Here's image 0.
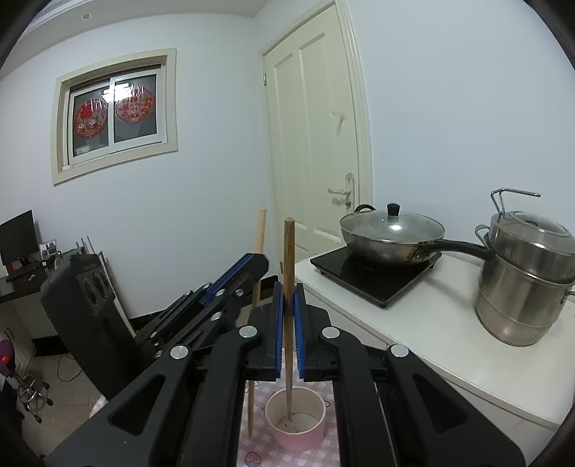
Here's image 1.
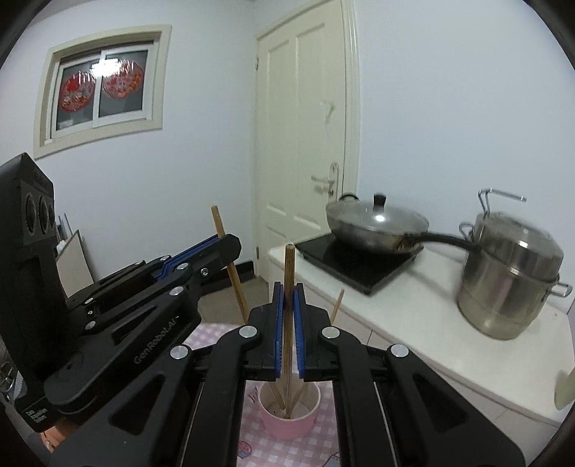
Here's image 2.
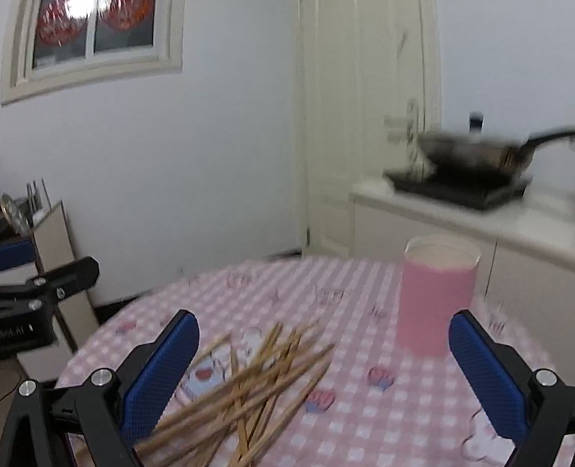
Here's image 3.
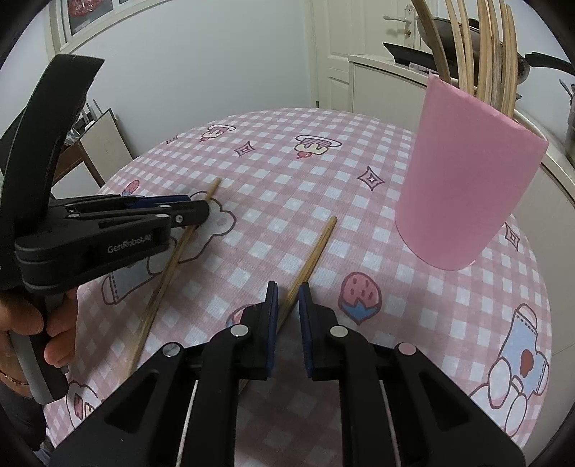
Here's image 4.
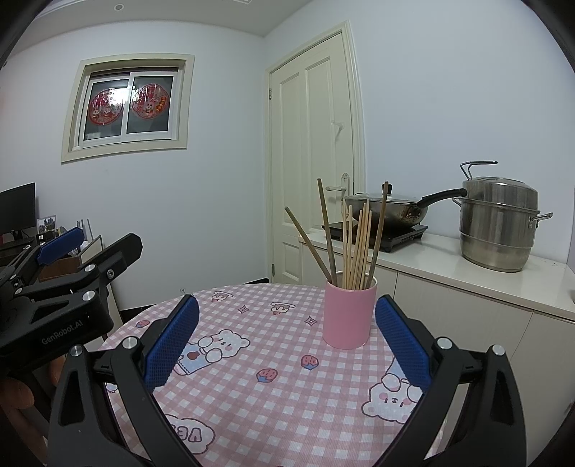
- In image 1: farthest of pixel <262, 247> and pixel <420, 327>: pixel <262, 247>
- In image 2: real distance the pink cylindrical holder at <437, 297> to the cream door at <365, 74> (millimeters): 1234
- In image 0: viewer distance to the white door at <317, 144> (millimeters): 1142
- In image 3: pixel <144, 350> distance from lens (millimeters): 109
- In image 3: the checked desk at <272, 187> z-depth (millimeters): 190
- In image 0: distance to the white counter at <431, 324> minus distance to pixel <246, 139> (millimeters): -1175
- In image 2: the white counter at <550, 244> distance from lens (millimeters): 358
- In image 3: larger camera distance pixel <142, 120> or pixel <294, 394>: pixel <142, 120>
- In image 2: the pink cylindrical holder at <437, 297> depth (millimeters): 264
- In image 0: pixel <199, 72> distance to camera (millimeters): 1233
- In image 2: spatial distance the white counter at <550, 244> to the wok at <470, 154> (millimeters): 278
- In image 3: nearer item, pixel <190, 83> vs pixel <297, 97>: pixel <190, 83>
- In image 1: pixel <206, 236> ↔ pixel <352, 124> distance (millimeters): 1291
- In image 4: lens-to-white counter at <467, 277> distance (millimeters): 373
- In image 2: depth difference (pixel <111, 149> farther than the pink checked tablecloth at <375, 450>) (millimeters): 1154
